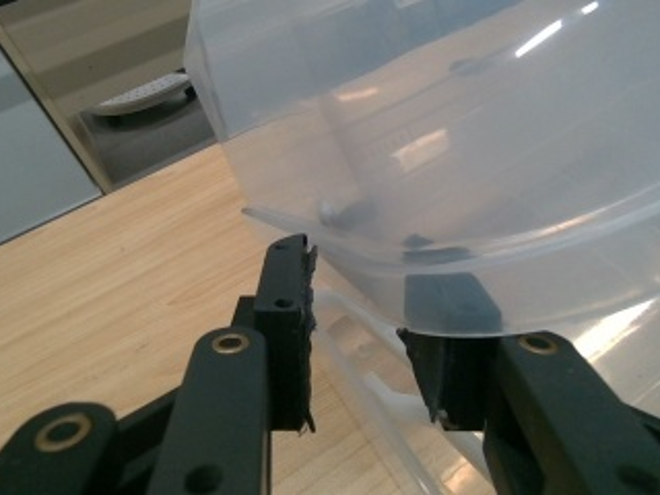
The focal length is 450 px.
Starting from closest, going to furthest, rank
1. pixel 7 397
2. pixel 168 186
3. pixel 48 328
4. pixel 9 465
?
pixel 9 465 → pixel 7 397 → pixel 48 328 → pixel 168 186

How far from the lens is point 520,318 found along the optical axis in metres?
0.078

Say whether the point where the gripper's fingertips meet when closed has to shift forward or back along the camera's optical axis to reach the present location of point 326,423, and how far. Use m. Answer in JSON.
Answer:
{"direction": "forward", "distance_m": 0.145}

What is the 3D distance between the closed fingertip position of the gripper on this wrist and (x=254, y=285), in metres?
0.233

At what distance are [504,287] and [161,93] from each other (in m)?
1.946

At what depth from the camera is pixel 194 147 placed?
5.284 ft

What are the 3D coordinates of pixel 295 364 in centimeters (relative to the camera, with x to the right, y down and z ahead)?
(-0.6, 2.1, 8.0)

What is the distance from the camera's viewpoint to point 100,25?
1.160 metres

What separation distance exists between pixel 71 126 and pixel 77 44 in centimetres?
22.8

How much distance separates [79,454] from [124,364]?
0.931 feet

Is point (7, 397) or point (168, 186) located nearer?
point (7, 397)

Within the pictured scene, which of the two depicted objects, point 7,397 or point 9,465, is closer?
point 9,465

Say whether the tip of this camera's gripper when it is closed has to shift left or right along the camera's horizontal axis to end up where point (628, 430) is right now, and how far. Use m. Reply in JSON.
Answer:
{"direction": "right", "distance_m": 0.032}

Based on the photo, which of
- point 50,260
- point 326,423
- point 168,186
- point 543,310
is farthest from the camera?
point 168,186

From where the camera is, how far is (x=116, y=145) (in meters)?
1.710

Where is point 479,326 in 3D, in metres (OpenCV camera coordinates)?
(0.026, 0.014, 0.079)

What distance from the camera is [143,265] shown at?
0.371m

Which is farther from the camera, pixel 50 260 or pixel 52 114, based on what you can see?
pixel 52 114

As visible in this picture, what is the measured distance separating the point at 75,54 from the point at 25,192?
42.2cm

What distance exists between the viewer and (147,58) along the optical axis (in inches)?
49.77

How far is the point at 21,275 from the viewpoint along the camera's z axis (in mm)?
384

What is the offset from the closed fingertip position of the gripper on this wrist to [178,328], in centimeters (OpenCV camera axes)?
(-11.5, 5.2, 20.7)

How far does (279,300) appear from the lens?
0.084 metres

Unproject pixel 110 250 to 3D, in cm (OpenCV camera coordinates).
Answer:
(-19.6, 0.3, 38.9)

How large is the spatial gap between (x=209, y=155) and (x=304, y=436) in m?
0.315

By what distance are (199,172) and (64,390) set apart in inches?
9.30

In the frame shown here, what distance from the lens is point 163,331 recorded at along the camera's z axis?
32.0 centimetres
